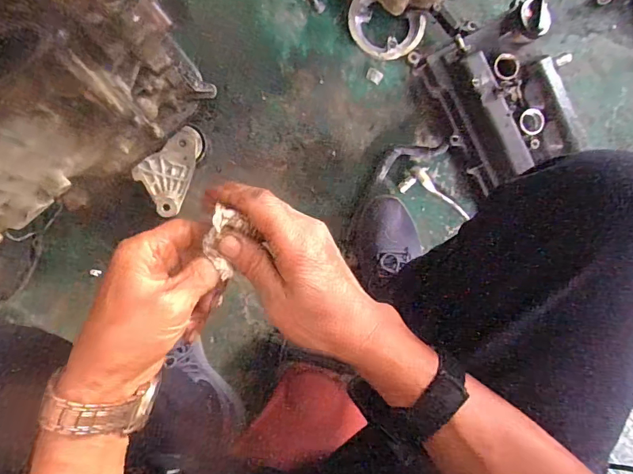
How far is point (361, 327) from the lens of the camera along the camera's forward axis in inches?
11.35

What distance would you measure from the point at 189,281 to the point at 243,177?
433mm

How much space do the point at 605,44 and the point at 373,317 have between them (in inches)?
26.88

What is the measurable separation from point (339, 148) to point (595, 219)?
41.2 cm

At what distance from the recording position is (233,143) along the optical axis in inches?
26.79

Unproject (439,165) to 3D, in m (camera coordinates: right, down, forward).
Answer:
(0.196, -0.116, 0.701)

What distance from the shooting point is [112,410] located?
9.88 inches

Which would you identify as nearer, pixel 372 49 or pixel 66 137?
pixel 66 137

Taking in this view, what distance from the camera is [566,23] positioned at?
2.282 ft

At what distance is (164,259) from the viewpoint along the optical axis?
272 millimetres

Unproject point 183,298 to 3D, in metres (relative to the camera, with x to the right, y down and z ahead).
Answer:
(-0.081, 0.037, 0.258)

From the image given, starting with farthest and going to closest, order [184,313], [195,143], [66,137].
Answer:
[195,143] → [66,137] → [184,313]

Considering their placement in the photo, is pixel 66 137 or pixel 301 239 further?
pixel 66 137

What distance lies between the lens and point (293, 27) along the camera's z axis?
2.208 feet

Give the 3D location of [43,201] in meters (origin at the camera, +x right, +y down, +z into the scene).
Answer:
(-0.302, -0.039, 0.463)

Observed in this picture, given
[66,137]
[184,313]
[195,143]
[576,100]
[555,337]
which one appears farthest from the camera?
[576,100]

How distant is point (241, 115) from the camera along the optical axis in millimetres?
679

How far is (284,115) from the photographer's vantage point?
675 millimetres

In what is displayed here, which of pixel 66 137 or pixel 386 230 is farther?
pixel 386 230

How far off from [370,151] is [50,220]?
49.7 cm

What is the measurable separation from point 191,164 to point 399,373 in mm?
468

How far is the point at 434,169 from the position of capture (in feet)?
2.306

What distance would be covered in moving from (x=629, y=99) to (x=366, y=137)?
42.0cm
